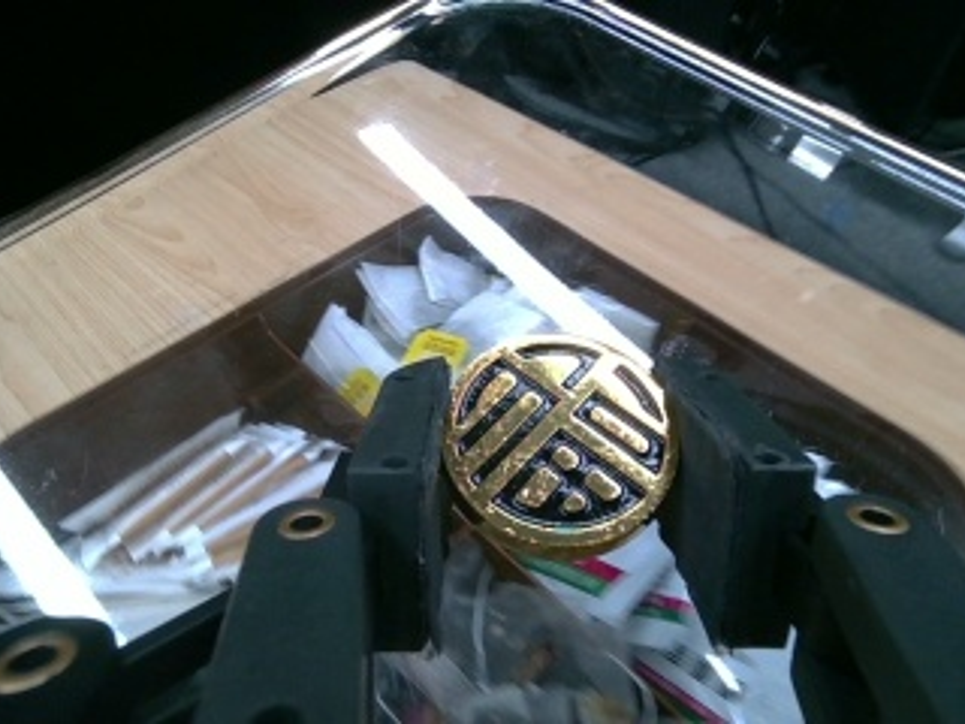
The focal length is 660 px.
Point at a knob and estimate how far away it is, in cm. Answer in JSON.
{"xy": [559, 441], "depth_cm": 9.4}
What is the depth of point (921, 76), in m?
1.387
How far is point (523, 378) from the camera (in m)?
0.100
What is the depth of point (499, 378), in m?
0.100
